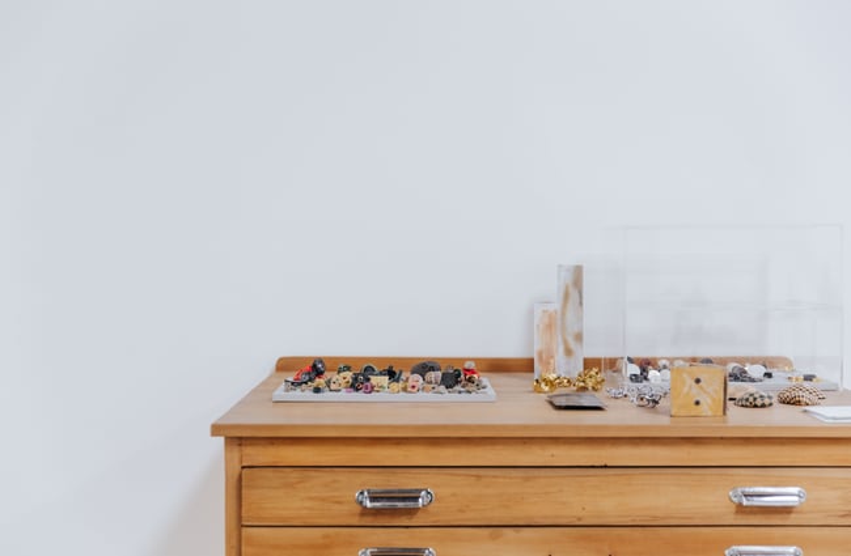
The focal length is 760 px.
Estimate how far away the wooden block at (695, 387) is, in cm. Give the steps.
Endpoints: (669, 390), (727, 390)
Physical size ≈ 10.9 cm
Size in pixels = 727 − 669 = 58 px
Distance = focal length × physical size ÷ size in pixels = 760 × 10.9 ÷ 58 = 142.8 cm
